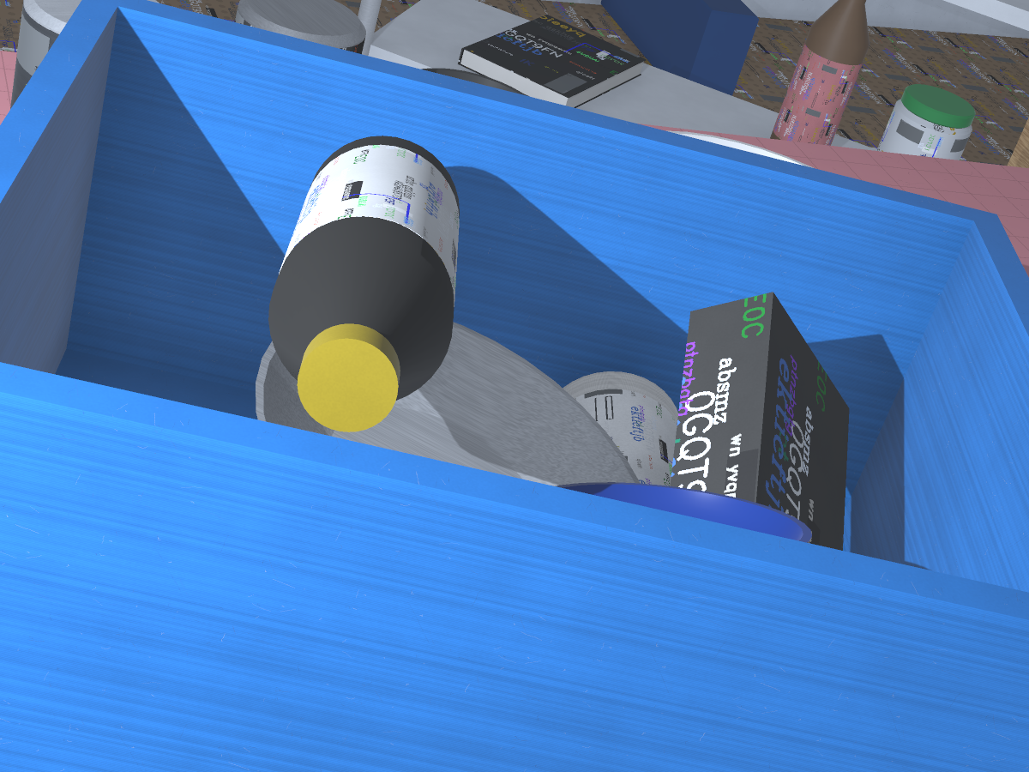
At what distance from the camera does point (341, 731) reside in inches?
21.18

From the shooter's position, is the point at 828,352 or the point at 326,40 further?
the point at 326,40

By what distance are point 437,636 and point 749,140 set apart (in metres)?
0.790

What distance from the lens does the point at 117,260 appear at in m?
0.776

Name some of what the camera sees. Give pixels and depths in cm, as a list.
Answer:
- bottle (368, 281): 55.1 cm

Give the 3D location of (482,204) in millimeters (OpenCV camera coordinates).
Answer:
(-14, -78, 760)

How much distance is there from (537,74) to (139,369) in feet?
4.023

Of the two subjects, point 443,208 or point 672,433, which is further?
point 672,433

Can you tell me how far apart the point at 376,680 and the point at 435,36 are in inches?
62.53

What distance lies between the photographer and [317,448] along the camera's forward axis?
1.613 feet

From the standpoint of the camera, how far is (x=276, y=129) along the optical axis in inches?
29.25

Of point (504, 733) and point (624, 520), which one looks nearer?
point (624, 520)

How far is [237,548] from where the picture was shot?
1.646 feet

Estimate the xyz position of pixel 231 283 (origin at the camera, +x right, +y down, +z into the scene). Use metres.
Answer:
(-0.126, -0.045, 0.782)

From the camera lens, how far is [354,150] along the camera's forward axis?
26.47 inches

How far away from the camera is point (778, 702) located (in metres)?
0.530

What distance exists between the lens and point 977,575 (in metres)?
0.673

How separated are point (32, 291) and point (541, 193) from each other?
220 millimetres
